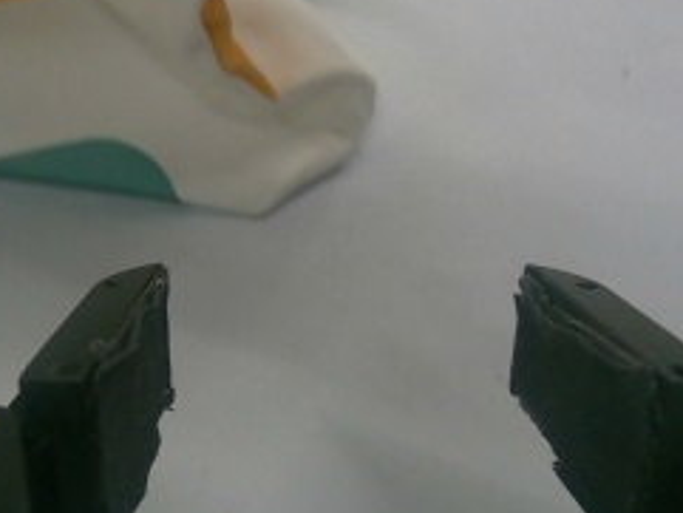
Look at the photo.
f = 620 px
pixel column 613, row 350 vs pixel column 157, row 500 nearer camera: pixel column 613, row 350
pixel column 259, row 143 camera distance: 17.9 cm
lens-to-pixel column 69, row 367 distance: 7.0 cm
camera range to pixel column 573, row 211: 19.2 cm
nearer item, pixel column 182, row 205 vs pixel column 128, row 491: pixel column 128, row 491
